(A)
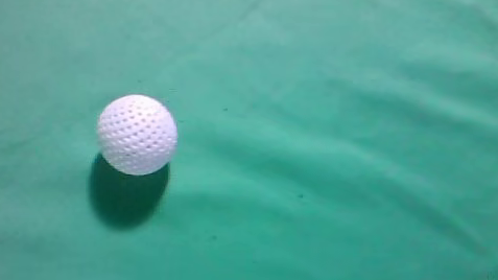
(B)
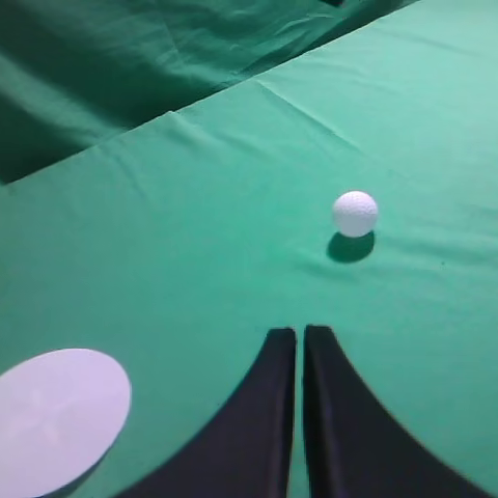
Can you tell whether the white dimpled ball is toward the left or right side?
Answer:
right
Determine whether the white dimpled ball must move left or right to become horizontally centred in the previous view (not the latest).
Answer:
right
